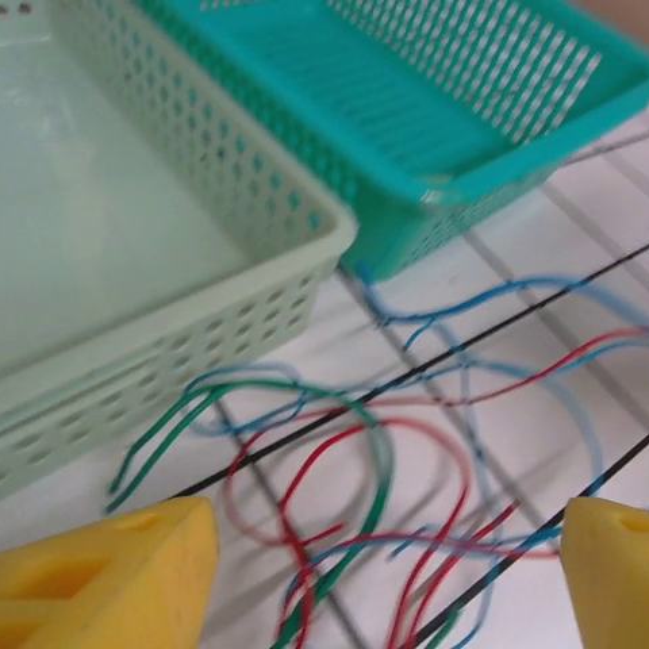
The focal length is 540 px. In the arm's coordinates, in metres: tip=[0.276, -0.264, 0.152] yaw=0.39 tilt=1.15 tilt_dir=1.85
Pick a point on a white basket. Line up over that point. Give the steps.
White basket: at (111, 277)
Going straight down, the gripper lands at: (295, 643)
Error right in the image ≈ -0.112 m
Error up in the image ≈ 0.161 m
Image right, in the arm's axes = (cos(yaw), sin(yaw)) = (cos(0.39), sin(0.39)) = (0.925, 0.380)
Image up, in the arm's axes = (-sin(yaw), cos(yaw)) = (-0.380, 0.925)
Move = error right × image right + error up × image up = -0.112 × (0.925, 0.380) + 0.161 × (-0.380, 0.925) = (-0.165, 0.106) m
Goal = tip + move = (0.276, -0.264) + (-0.165, 0.106) = (0.111, -0.158) m
Length of the move = √((-0.165)² + 0.106²) = 0.196 m
Lined up to begin with (within 0.02 m)? 0.196 ≥ 0.02, so no
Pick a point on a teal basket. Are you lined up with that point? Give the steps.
Teal basket: at (433, 108)
Going straight down, the gripper lands at: (295, 643)
Error right in the image ≈ 0.072 m
Error up in the image ≈ 0.387 m
Image right, in the arm's axes = (cos(yaw), sin(yaw)) = (cos(0.39), sin(0.39)) = (0.925, 0.380)
Image up, in the arm's axes = (-sin(yaw), cos(yaw)) = (-0.380, 0.925)
Move = error right × image right + error up × image up = 0.072 × (0.925, 0.380) + 0.387 × (-0.380, 0.925) = (-0.080, 0.385) m
Goal = tip + move = (0.276, -0.264) + (-0.080, 0.385) = (0.196, 0.121) m
Length of the move = √((-0.080)² + 0.385²) = 0.393 m
Lined up (within 0.02 m)? 0.393 ≥ 0.02, so no
